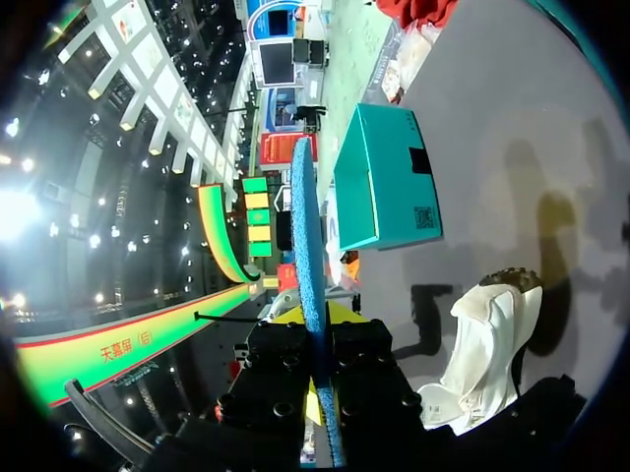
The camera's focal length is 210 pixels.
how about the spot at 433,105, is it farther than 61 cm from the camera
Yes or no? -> No.
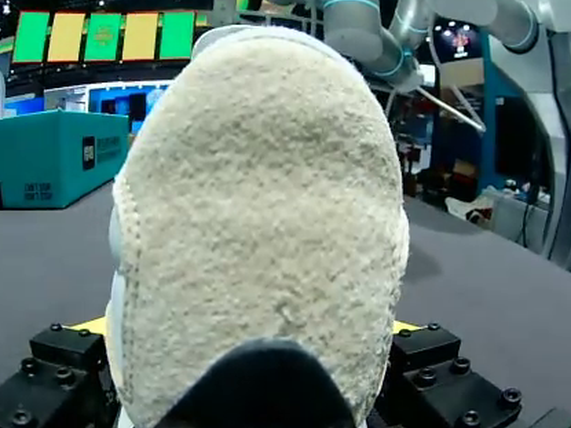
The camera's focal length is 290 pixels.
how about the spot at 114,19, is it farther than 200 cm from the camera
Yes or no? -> Yes.
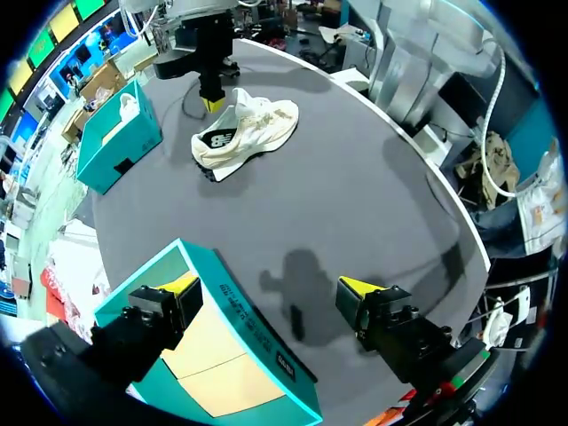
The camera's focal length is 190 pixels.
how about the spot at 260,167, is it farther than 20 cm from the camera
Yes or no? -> Yes.
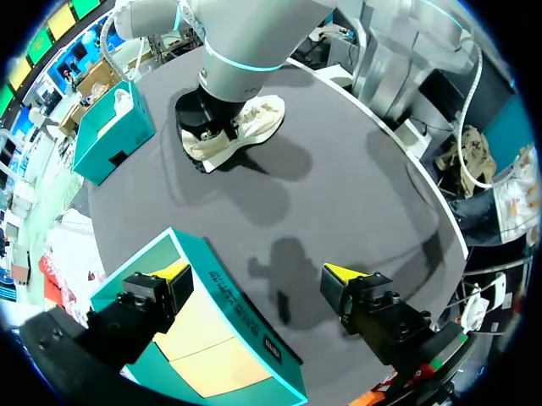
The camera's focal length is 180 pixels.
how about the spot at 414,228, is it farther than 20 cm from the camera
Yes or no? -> Yes.
